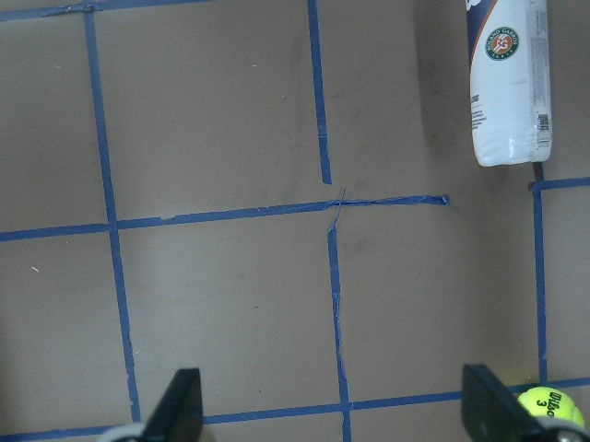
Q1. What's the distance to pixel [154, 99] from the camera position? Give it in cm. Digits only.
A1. 47.0

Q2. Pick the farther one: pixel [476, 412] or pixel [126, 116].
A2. pixel [126, 116]

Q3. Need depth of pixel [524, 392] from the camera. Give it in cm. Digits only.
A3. 50.7

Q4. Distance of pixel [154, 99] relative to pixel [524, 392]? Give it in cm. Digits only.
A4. 54.6

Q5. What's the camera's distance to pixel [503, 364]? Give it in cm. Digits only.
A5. 50.5

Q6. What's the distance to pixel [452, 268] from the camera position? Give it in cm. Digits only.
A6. 49.3

